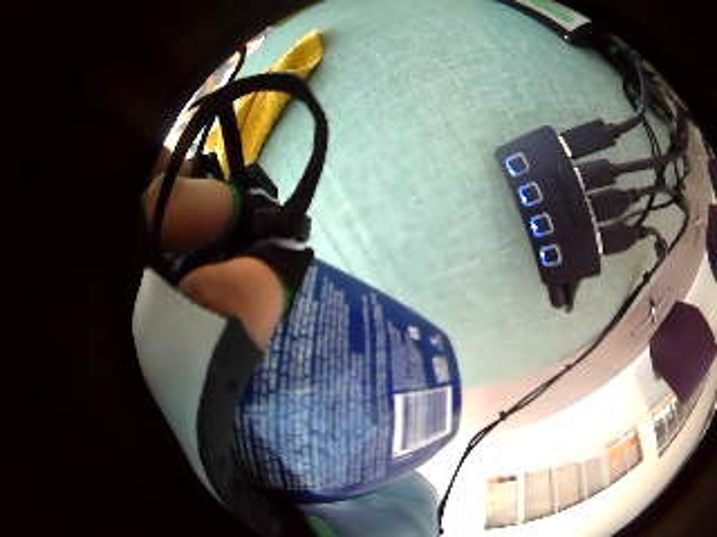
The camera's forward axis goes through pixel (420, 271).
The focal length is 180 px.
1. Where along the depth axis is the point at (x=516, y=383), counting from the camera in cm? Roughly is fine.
21 cm.
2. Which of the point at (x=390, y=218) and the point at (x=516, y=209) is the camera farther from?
The point at (x=390, y=218).
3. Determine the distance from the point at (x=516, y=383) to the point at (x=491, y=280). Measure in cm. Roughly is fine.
19 cm.
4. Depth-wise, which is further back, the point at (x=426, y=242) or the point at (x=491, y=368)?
The point at (x=491, y=368).
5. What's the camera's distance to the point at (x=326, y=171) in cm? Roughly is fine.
13 cm.
